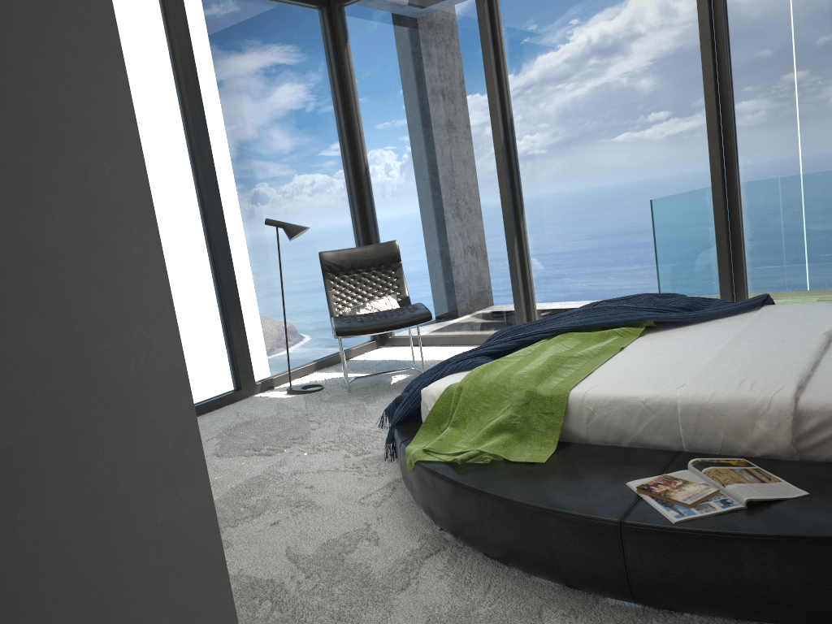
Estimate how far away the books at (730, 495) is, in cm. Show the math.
Opposite edges: (627, 483), (808, 493)
True span ≈ 52.3 cm
Apparent span = sqrt((808 - 627)^2 + (493 - 483)^2) = 181 px
Focal length ≈ 720 px
Depth = focal length * true span / apparent span = 720 * 52.3 / 181 = 208.0 cm
